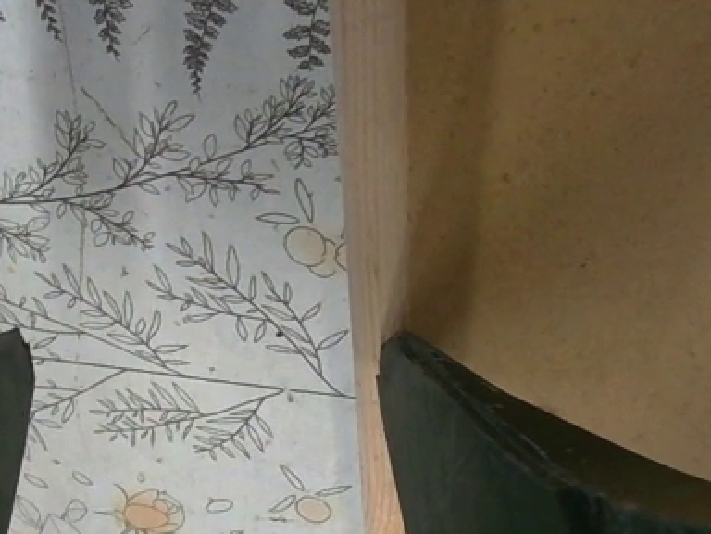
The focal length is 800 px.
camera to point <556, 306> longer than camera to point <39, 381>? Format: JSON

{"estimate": false}

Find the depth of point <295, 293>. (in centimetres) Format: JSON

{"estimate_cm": 18}

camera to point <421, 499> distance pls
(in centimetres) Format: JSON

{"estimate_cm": 13}

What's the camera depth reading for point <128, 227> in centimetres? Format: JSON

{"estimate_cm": 17}

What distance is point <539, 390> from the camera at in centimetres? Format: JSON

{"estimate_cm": 17}

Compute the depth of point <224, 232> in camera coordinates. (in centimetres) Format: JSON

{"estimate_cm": 17}

